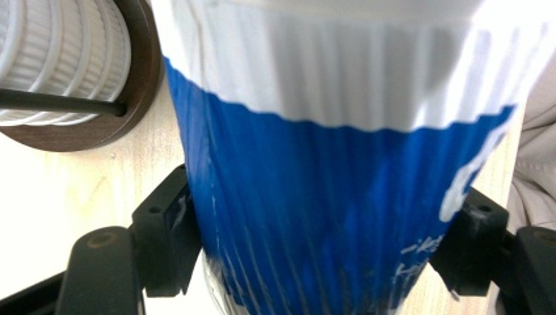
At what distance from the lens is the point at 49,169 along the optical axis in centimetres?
16.6

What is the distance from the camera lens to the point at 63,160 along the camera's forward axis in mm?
165

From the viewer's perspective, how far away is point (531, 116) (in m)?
0.262

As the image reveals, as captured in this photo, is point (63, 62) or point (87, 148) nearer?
point (63, 62)

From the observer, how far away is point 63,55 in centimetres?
10.5

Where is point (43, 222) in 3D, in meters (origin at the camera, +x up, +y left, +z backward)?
(-0.039, 0.141, -0.169)

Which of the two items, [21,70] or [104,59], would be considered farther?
[104,59]

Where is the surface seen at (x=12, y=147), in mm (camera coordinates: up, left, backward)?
(6, 155, -165)

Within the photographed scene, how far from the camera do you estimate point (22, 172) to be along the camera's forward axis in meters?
0.166

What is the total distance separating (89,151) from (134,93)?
47 millimetres

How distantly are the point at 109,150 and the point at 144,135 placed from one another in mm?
23

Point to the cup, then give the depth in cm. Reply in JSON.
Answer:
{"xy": [341, 197], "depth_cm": 5.0}

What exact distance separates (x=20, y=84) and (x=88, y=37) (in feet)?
0.109

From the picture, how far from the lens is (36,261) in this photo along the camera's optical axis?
172 mm

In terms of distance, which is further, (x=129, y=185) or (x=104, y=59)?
(x=129, y=185)

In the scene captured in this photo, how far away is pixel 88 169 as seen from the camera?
16.5 cm

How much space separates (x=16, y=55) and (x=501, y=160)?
8.81 inches

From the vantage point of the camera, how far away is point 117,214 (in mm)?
168
